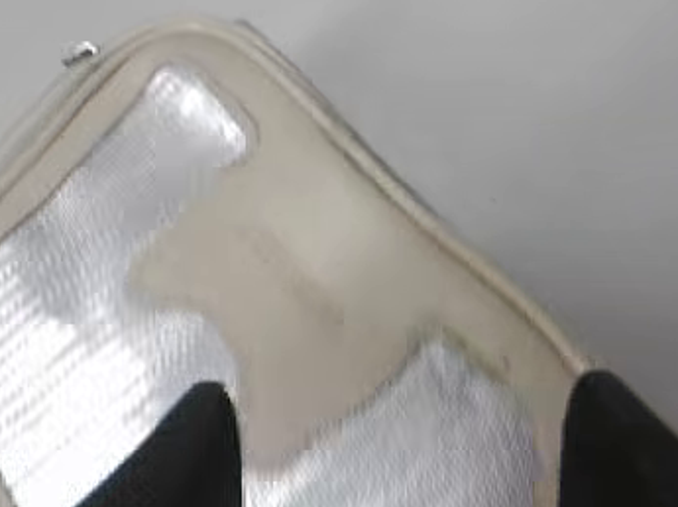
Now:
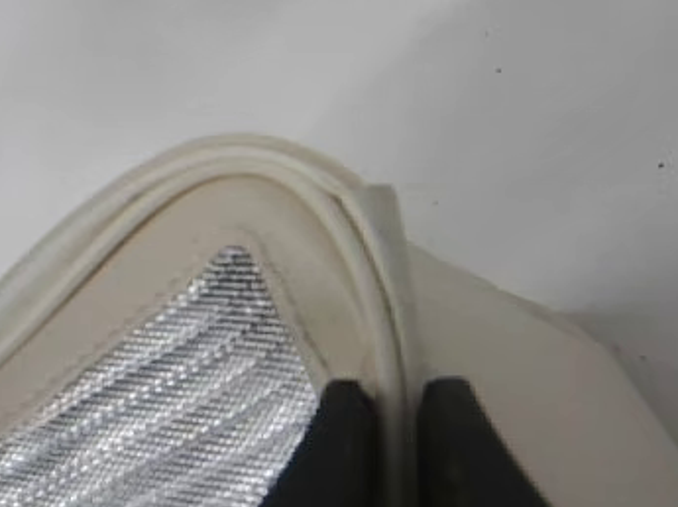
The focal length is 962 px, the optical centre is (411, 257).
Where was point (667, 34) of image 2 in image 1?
[386, 47]
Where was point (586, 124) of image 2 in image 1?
[339, 101]
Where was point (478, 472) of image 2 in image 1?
on the gripper
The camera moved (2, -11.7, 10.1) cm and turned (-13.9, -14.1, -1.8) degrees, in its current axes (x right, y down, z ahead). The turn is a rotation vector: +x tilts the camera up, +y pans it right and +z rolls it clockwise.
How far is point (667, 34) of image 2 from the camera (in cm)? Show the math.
Match in image 1: (386, 47)
Lens distortion: small
Without the rotation = (386, 47) rotated by (13.9, 14.1, 1.8) degrees = (648, -224)
Disparity in y = -224 − 34 = -258 px
Pixels from centre = -224 − 257 = -481 px
Depth = (focal length × move down − pixels from centre × move ahead) ÷ disparity = (962 × (-11.7) − (-481) × 10.1) ÷ (-258) = (-11255.4 − (-4858.1)) ÷ (-258) = -6397.3 ÷ (-258) = 24.8 cm
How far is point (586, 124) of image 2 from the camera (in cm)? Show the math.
Match in image 1: (339, 101)
Lens distortion: small
Without the rotation = (339, 101) rotated by (13.9, 14.1, 1.8) degrees = (592, -157)
Disparity in y = -157 − 124 = -281 px
Pixels from centre = -157 − 257 = -414 px
Depth = (focal length × move down − pixels from centre × move ahead) ÷ disparity = (962 × (-11.7) − (-414) × 10.1) ÷ (-281) = (-11255.4 − (-4181.4)) ÷ (-281) = -7074 ÷ (-281) = 25.2 cm
